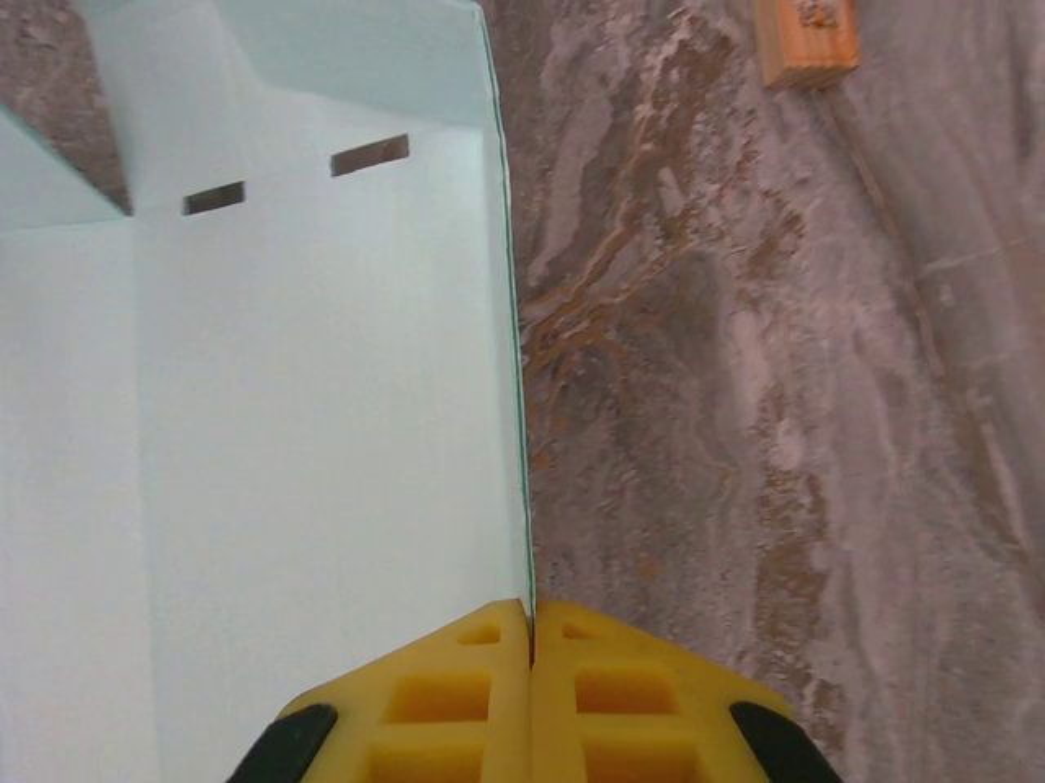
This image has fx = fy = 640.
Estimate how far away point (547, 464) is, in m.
0.20
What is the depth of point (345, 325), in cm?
15.9
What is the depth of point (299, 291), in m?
0.16
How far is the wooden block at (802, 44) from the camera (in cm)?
21.1
